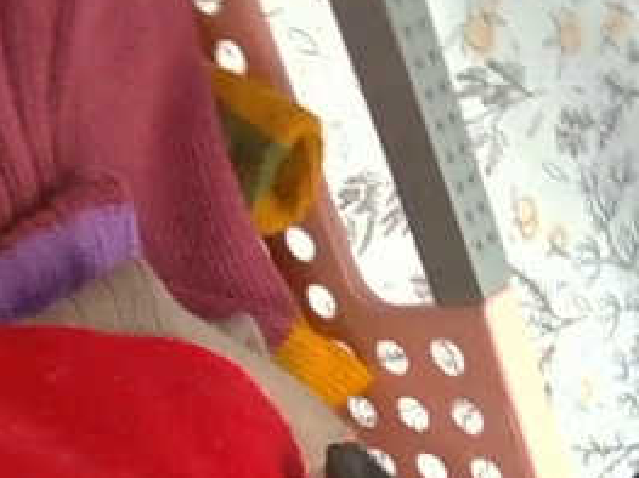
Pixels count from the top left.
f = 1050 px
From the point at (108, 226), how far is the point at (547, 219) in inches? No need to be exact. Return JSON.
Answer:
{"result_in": 8}
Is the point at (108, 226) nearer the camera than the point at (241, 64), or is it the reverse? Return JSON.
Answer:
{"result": "point at (108, 226)"}
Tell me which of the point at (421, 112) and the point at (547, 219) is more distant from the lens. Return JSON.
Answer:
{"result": "point at (547, 219)"}
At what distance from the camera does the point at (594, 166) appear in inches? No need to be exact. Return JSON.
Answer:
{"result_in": 15}
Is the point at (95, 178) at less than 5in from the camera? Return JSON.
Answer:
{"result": false}
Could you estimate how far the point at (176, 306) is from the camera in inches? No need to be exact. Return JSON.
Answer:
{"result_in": 7}
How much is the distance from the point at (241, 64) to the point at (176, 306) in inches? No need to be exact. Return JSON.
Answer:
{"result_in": 3}
